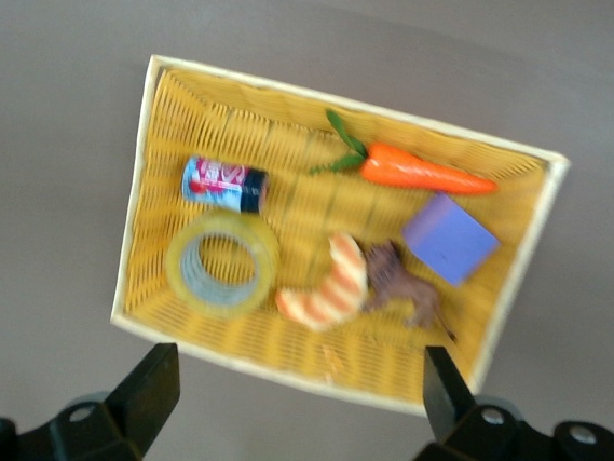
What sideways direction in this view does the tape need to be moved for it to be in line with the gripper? Right
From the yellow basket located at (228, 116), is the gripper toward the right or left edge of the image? Right
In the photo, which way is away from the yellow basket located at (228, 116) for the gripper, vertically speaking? Down
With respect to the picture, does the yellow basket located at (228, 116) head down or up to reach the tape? Down
